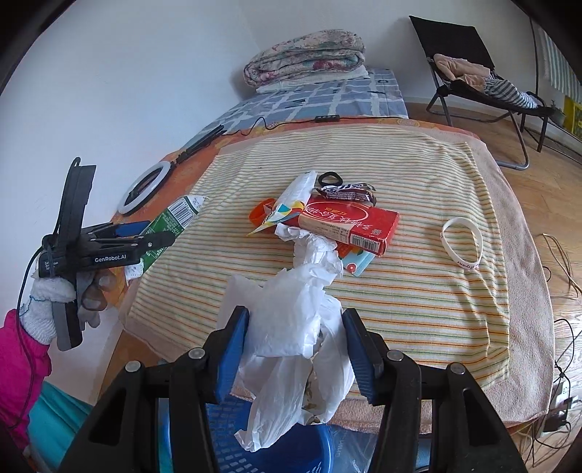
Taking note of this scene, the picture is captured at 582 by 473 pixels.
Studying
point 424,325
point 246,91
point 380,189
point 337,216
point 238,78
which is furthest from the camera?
point 246,91

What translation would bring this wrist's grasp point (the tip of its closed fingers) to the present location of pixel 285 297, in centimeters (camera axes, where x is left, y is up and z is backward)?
(0.5, 1.5, 2.4)

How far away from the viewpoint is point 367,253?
0.24 metres

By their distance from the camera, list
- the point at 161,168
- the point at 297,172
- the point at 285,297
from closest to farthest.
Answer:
the point at 285,297 → the point at 297,172 → the point at 161,168

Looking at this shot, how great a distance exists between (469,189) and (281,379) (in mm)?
369

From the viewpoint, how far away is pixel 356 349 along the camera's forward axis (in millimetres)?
85

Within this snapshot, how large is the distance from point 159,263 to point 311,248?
11.03 inches

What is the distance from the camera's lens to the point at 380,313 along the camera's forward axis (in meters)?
0.21

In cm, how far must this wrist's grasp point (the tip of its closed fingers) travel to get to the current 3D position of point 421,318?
14.2

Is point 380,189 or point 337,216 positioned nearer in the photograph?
point 337,216

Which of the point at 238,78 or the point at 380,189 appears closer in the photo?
the point at 380,189

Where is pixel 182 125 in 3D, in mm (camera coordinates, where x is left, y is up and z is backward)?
(559, 644, -900)

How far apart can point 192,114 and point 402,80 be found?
1.50m

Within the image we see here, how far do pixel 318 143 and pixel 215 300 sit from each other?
1.164 feet

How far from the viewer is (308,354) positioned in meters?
0.10

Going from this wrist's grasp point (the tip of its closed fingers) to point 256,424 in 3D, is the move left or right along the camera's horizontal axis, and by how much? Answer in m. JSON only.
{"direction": "left", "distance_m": 0.019}

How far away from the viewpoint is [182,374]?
0.197 feet

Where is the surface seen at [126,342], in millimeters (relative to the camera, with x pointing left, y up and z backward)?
(689, -372, -680)

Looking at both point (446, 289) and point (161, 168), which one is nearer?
point (446, 289)

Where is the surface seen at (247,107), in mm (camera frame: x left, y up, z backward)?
(248, 787, -1006)

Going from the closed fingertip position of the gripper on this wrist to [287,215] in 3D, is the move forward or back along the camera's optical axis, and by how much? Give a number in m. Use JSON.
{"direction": "forward", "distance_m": 0.103}

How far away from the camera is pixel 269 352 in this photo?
0.10 metres

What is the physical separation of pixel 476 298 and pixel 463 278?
0.090 feet

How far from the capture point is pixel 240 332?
0.311 ft

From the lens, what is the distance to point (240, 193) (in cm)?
38.8

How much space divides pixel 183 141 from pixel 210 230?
88.3 cm

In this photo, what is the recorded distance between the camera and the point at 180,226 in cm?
24.4
